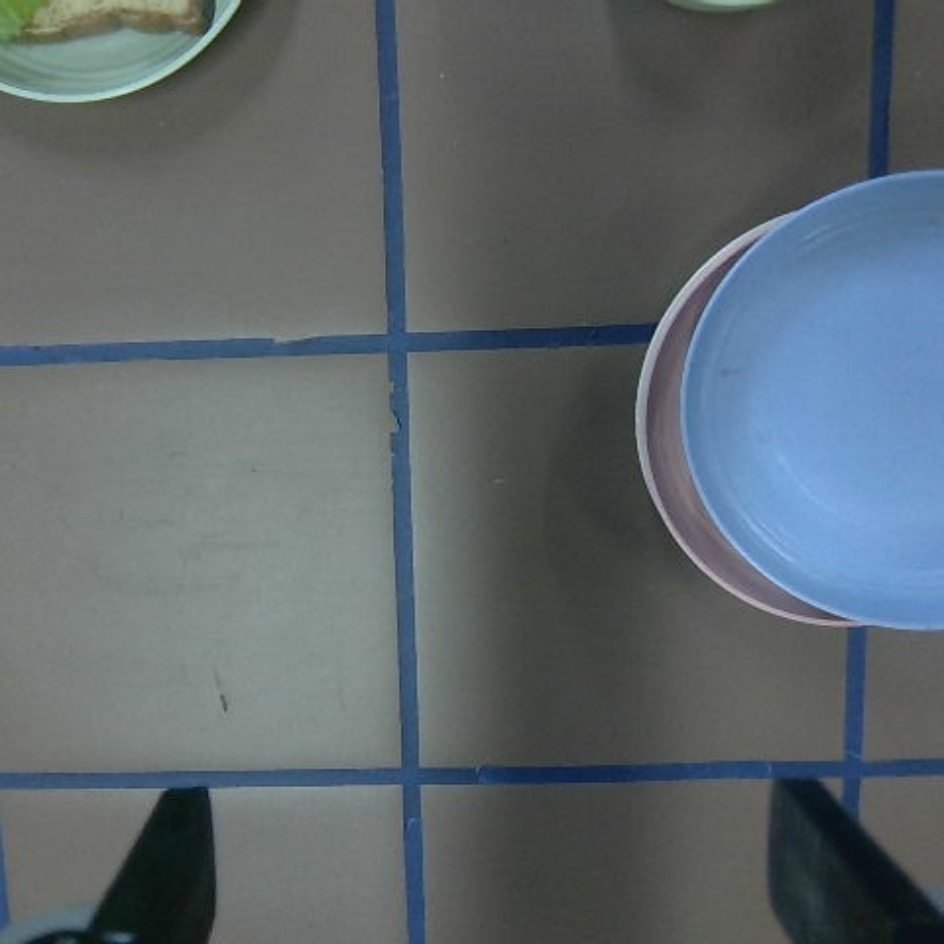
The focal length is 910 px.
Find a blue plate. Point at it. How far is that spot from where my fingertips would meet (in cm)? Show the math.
Where the fingertips would meet: pixel (485, 802), depth ~ 16.0 cm
Blue plate: pixel (862, 404), depth ~ 42.8 cm
Ahead = object depth - fingertip depth = 42.8 - 16.0 = 26.8 cm
Right of the fingertips ~ 19.8 cm
Down from the fingertips ~ -9.1 cm
Straight-line distance = sqrt(ahead**2 + right**2 + down**2) = sqrt(26.8**2 + 19.8**2 + (-9.1)**2) = 34.5 cm
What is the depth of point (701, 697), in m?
0.50
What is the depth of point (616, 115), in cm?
45.4
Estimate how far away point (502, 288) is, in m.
0.47
